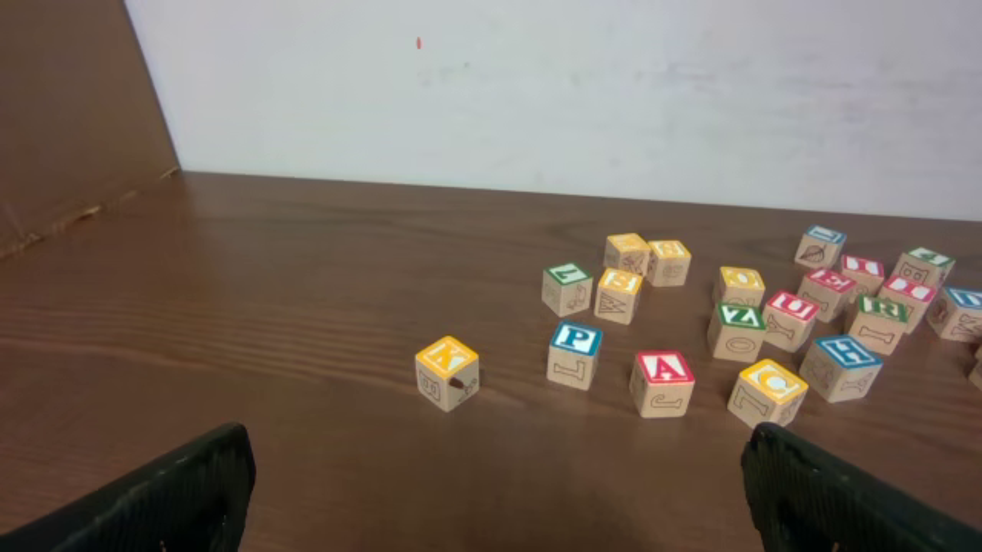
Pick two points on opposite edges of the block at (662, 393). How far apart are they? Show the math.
True size ≈ 4.1 cm
Edge pixels: (662, 351), (662, 417)
Size in the image = 417 - 351 = 66 px
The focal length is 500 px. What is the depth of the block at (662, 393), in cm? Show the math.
Depth = focal length * true size / size in the image = 500 * 4.1 / 66 = 31.1 cm
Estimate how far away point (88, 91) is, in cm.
54.9
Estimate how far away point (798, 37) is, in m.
0.495
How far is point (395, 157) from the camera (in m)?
0.625
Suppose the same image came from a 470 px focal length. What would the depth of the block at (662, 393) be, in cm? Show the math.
Depth = focal length * true size / size in the image = 470 * 4.1 / 66 = 29.2 cm
